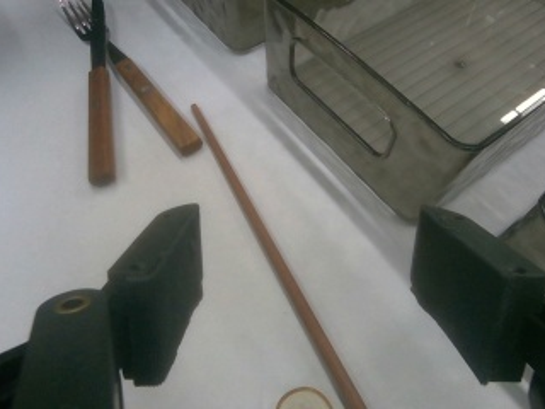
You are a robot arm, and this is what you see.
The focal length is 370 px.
[INFO] distance from point [481, 191] to the knife @ [155, 103]: 22.0 centimetres
[INFO] the knife @ [155, 103] vs point [356, 285] farther: the knife @ [155, 103]
[INFO] point [200, 200] camera depth: 22.9 centimetres
[INFO] farther item, point [481, 191] vs point [433, 275]: point [481, 191]
[INFO] further back: point [465, 128] or point [183, 45]: point [183, 45]
[INFO] depth at point [126, 346]: 6.8 centimetres
